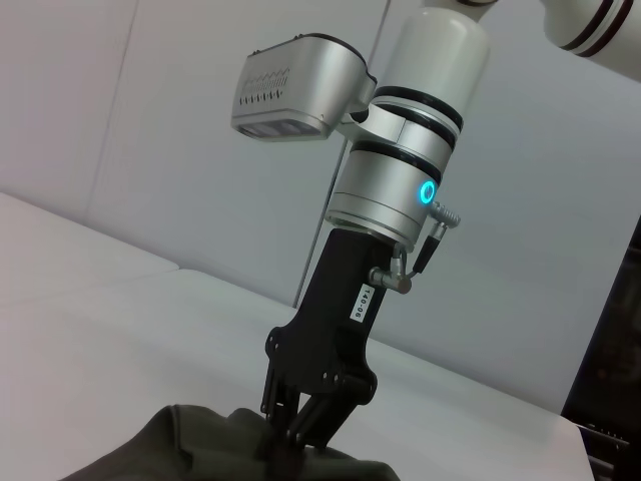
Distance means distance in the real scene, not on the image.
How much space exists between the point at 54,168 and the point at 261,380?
0.583 m

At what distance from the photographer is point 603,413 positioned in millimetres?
1467

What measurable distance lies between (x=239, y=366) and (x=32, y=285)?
244 mm

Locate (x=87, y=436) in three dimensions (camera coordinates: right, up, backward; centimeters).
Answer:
(-15.4, -13.1, -41.9)

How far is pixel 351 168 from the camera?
1.241 feet

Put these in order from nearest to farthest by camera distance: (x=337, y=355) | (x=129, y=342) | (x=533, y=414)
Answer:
1. (x=337, y=355)
2. (x=129, y=342)
3. (x=533, y=414)

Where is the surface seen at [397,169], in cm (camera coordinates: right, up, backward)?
(4.9, 4.4, -36.3)

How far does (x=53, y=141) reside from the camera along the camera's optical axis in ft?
3.186

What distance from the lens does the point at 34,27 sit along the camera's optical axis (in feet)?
3.139

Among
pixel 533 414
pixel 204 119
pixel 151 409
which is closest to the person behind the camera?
pixel 151 409

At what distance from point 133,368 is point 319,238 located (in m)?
0.370

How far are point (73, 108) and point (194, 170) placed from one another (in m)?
0.228

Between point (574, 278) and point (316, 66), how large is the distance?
0.548 metres

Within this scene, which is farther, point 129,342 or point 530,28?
point 530,28

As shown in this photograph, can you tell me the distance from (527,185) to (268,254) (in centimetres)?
35.9

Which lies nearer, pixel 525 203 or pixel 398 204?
pixel 398 204

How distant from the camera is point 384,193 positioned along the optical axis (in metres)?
0.362

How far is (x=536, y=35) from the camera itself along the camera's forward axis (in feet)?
2.449

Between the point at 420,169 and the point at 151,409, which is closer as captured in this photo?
the point at 420,169

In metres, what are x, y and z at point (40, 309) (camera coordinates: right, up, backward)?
(-0.268, -0.064, -0.605)

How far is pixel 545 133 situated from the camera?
75.4 centimetres

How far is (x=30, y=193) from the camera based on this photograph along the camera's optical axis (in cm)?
99.6

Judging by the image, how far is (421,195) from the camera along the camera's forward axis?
36.7cm
